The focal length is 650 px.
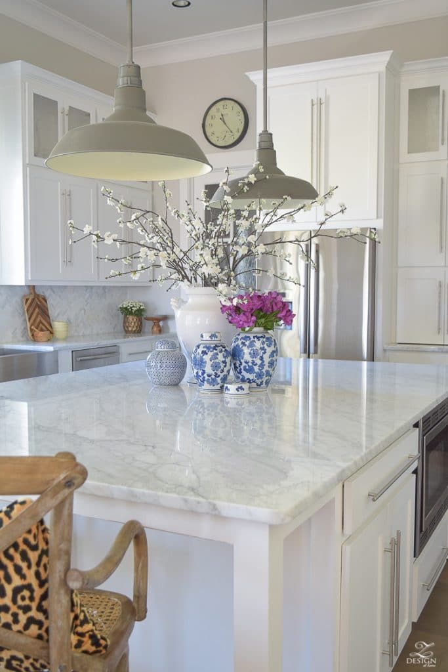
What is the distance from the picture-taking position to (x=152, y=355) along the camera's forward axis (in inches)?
97.3

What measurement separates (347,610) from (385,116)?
3418mm

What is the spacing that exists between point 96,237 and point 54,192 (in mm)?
2080

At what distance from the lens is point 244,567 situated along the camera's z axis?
45.3 inches

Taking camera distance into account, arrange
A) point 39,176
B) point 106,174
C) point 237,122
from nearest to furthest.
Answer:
point 106,174
point 39,176
point 237,122

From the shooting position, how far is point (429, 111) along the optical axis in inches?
167

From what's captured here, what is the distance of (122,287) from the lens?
5.60 metres

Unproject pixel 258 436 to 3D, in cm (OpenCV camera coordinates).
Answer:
(9, 25, 162)

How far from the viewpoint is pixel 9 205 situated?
13.5ft

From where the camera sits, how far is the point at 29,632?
40.3 inches

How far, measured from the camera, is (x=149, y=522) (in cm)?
126

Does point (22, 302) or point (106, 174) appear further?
point (22, 302)

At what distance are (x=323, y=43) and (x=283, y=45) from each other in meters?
0.32

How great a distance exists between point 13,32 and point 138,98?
313 cm

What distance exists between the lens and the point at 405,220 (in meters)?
4.38

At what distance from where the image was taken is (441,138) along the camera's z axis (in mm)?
4230

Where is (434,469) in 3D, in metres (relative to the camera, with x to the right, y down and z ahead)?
(0.77, 0.49, 2.38)

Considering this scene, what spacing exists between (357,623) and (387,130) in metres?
3.39

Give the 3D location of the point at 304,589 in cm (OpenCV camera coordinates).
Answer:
(19, 58, 149)

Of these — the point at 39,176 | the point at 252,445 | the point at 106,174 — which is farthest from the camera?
the point at 39,176

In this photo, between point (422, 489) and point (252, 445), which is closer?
point (252, 445)

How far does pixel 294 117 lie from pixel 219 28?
46.1 inches

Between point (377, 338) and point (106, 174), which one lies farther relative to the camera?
point (377, 338)
